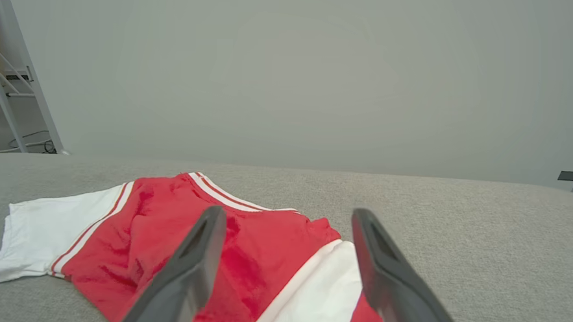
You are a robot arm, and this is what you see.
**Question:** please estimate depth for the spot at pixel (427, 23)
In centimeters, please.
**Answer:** roughly 54.1 centimeters

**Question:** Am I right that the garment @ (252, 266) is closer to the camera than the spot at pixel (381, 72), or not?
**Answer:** yes

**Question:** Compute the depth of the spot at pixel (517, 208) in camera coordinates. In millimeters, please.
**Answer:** roughly 373 millimeters

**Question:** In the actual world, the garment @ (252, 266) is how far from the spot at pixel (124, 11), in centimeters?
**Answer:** roughly 61.8 centimeters

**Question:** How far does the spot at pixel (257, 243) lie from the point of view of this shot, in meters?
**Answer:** roughly 0.235 meters

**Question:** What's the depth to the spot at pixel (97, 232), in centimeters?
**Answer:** roughly 28.5 centimeters

